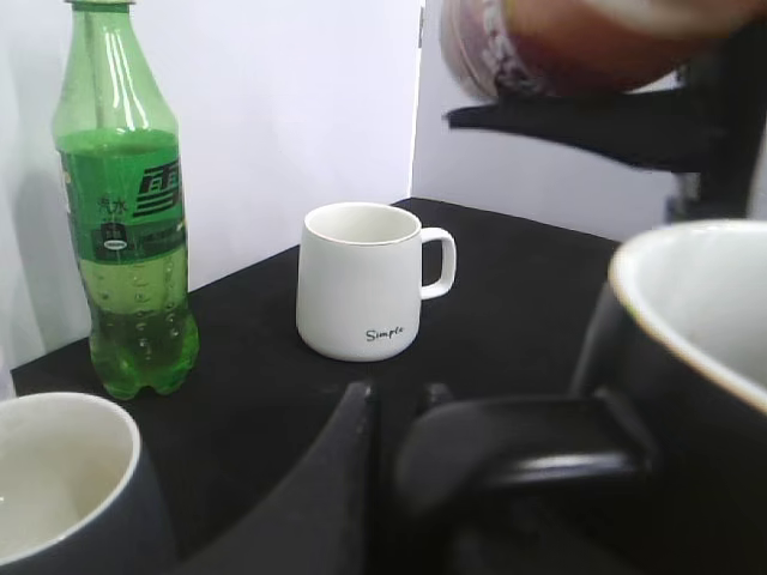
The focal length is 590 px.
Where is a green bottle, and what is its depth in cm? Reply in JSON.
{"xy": [115, 128], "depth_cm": 29.6}
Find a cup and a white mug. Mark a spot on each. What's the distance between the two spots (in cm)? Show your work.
Cup: pixel (80, 502), depth ≈ 23.6 cm
White mug: pixel (361, 290), depth ≈ 39.0 cm
Gap across the image ≈ 13.1 cm
Depth gap = 39.0 - 23.6 = 15.4 cm
Total distance = sqrt(gap across the image^2 + depth gap^2) = sqrt(13.1^2 + 15.4^2) = 20.2 cm
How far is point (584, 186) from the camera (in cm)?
66.4
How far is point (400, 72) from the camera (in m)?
0.694
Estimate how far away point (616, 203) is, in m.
0.649
